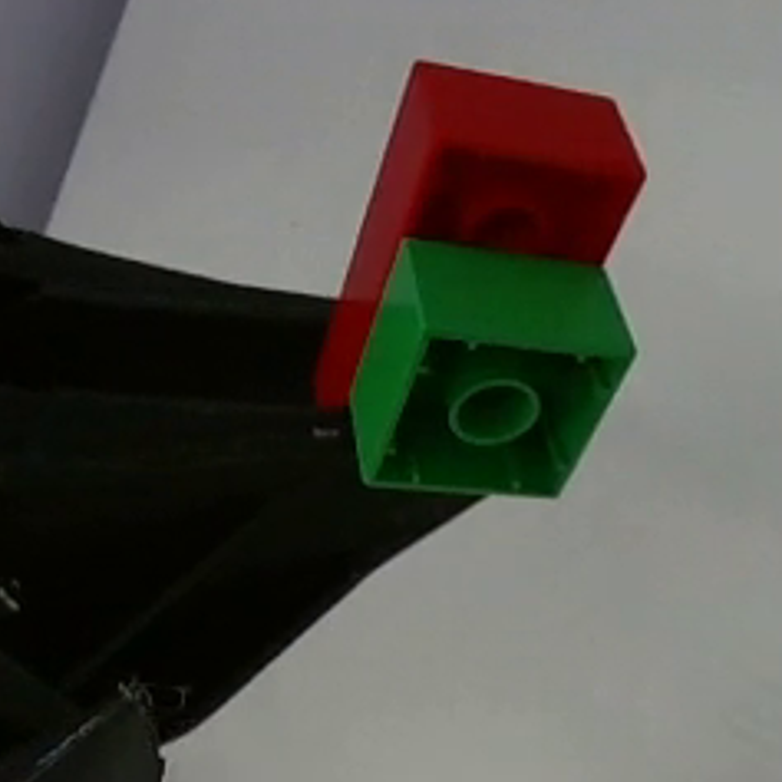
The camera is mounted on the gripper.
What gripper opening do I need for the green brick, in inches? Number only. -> 1.4
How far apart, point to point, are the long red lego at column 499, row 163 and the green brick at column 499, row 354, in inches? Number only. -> 1.0
